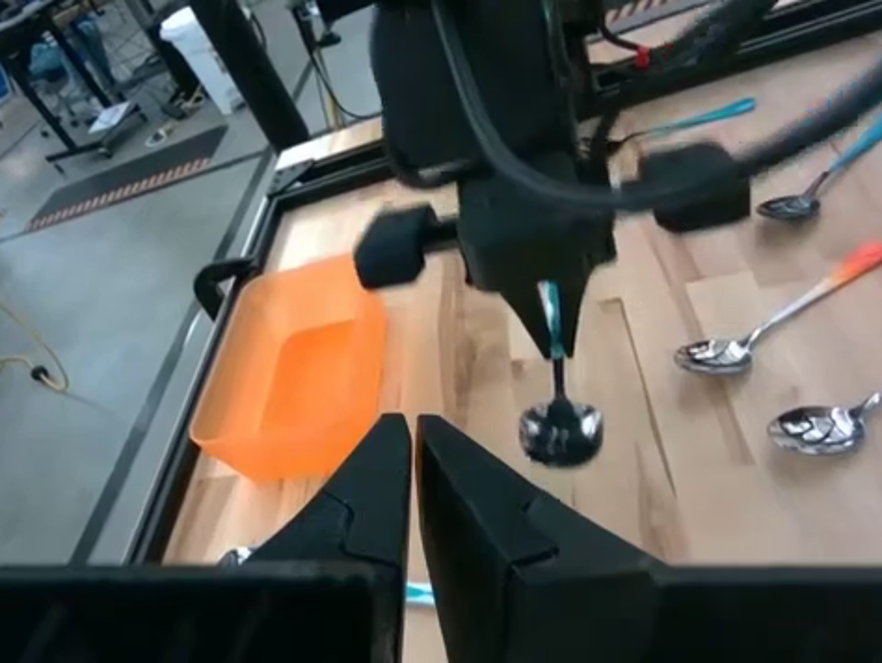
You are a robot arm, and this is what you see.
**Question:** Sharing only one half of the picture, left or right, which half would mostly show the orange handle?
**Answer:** right

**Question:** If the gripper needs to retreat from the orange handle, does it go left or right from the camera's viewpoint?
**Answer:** left

